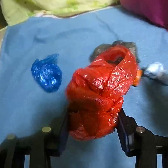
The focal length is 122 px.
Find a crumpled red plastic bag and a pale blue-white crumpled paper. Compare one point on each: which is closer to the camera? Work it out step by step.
Crumpled red plastic bag: pixel (102, 86), depth: about 9.9 cm
Pale blue-white crumpled paper: pixel (160, 72), depth: about 24.6 cm
Depths: 9.9 < 24.6
Closer: crumpled red plastic bag
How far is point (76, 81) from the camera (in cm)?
10.8
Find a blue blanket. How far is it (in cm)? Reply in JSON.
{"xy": [72, 38], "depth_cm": 43.8}
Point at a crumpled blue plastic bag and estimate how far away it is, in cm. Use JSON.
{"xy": [46, 73], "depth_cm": 28.4}
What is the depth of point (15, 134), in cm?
23.4
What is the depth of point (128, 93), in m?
0.252
